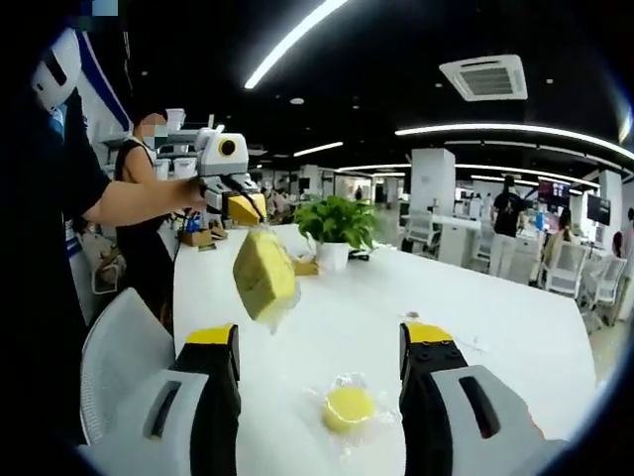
the spot at pixel (169, 338)–the spot at pixel (185, 294) distance (meters) ... 0.26
distance between the spot at pixel (263, 166) and the spot at pixel (486, 242) (meters) ... 5.72
the spot at pixel (486, 242) depth estimate (meters) ... 2.27
